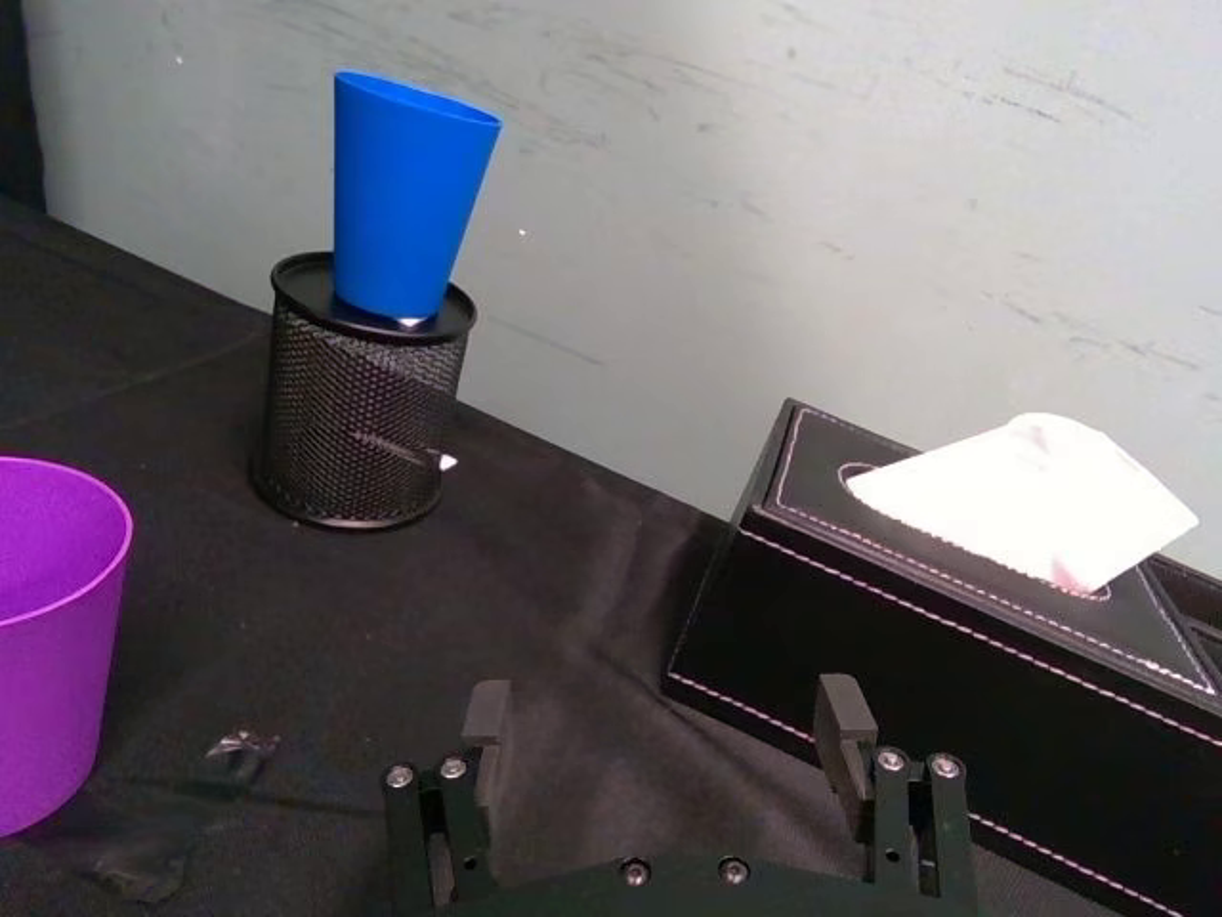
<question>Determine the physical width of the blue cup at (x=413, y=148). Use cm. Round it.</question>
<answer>~5 cm</answer>
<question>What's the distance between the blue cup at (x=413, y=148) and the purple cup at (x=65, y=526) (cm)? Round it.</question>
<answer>~16 cm</answer>
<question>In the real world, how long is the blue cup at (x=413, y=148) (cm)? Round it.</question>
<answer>~10 cm</answer>
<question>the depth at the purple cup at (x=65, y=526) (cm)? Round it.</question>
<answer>~20 cm</answer>
